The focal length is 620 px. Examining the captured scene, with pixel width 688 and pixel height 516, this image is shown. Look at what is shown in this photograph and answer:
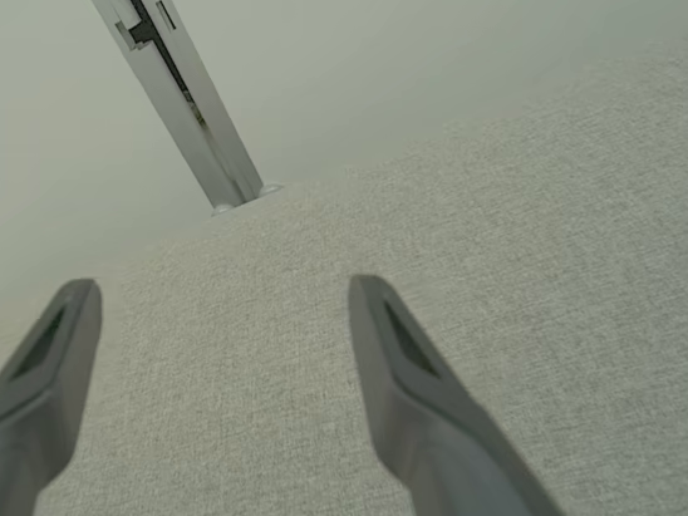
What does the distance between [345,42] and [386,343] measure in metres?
0.664

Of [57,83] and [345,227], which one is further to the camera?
[57,83]

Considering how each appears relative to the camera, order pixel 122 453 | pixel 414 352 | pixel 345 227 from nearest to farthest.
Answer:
1. pixel 414 352
2. pixel 122 453
3. pixel 345 227

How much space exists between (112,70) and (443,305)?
1.837 feet

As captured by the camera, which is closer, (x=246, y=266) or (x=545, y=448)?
(x=545, y=448)

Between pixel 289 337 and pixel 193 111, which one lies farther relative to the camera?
pixel 193 111

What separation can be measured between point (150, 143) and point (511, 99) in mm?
456

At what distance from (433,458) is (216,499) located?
201 millimetres

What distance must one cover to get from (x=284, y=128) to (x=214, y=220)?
0.989ft

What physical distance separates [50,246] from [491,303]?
0.700 m

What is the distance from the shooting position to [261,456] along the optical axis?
26.6cm

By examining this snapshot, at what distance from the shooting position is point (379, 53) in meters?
0.720

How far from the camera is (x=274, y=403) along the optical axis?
0.939 ft

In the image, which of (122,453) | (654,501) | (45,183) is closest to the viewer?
(654,501)

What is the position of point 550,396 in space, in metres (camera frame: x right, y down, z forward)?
(0.073, 0.050, 0.248)

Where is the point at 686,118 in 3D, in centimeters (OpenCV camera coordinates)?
(17.1, -7.2, 35.8)

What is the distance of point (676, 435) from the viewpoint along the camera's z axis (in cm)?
22.4

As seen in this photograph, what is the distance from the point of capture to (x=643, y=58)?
439 mm

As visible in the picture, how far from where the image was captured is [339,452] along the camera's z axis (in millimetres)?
255

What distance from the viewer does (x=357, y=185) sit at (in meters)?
0.440

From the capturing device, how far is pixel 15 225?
78.8cm

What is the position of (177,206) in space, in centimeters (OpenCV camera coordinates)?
(-21.7, -6.8, 79.8)

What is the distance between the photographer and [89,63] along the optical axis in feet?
2.252
